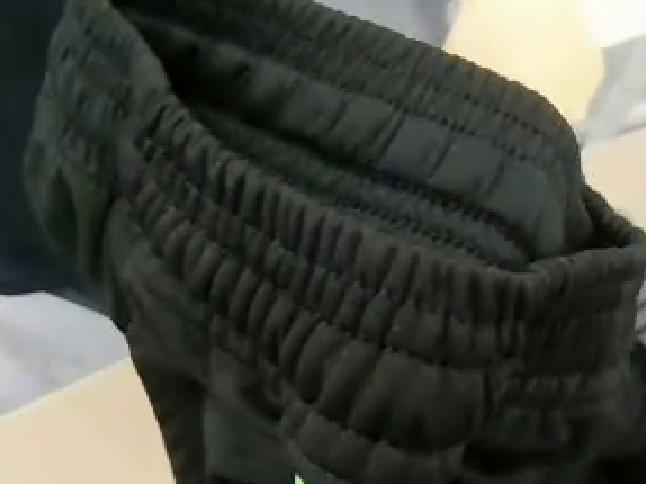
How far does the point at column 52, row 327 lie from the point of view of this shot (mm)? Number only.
1722
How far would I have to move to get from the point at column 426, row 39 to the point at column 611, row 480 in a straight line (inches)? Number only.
54.7
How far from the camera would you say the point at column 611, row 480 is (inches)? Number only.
21.8
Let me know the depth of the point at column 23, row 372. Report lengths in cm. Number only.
170.3
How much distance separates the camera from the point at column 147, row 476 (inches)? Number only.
29.3
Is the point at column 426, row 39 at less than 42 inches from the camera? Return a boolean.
False
